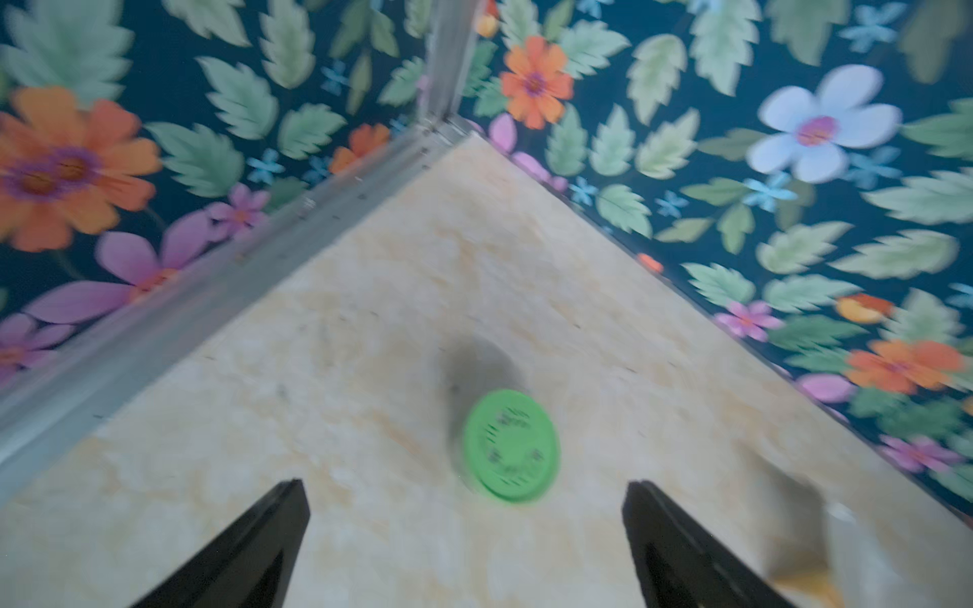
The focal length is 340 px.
- Can you tell whether the green lid is broader than 4 centimetres?
= Yes.
- Work out how far the green lid is from the camera's viewpoint. (Unit: centimetres) Digits only.
= 23
